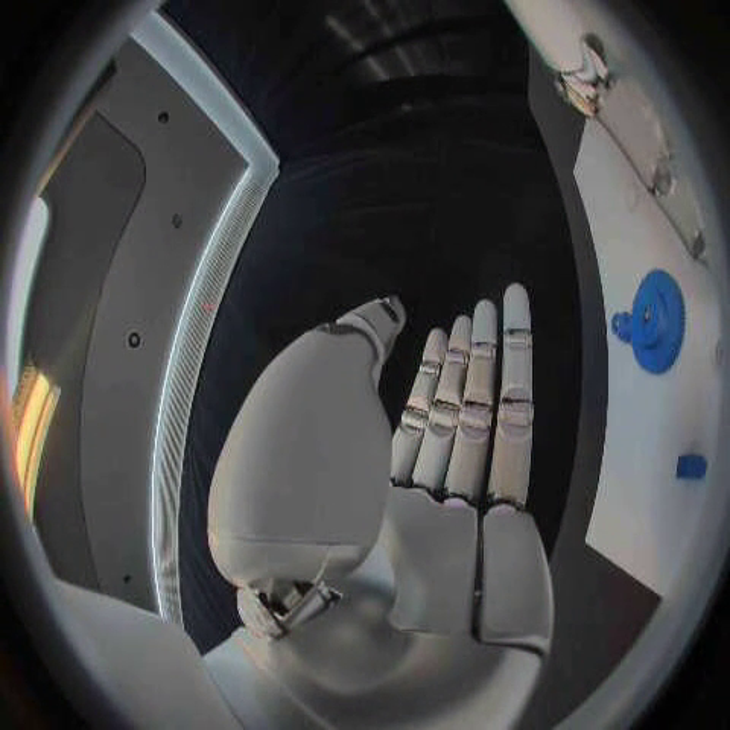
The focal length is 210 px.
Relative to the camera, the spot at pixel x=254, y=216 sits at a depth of 43.6in.
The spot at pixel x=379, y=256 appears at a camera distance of 25.4in.
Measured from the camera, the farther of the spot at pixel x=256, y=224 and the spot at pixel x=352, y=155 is the spot at pixel x=256, y=224.
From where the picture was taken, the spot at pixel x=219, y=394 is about 30.1in away.
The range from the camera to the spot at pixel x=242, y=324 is 32.6in.
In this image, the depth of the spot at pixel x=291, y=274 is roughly 31.0in.
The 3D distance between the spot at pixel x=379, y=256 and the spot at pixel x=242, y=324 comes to 25.4in.
